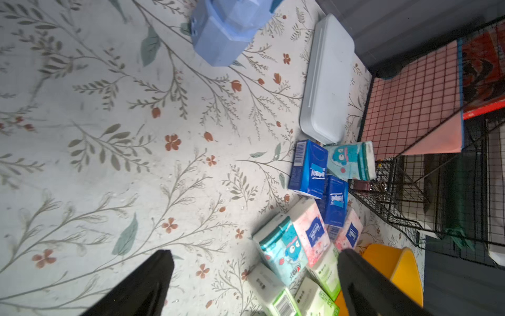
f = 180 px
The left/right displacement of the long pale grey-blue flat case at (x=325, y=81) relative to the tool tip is 11.9 cm right.
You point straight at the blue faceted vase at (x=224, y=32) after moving 2.5 cm left and 11.1 cm up.
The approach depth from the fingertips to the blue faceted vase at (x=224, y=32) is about 13.5 cm.
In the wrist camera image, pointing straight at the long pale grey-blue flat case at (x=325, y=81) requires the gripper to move up.
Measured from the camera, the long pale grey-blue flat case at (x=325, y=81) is 28.3 cm away.
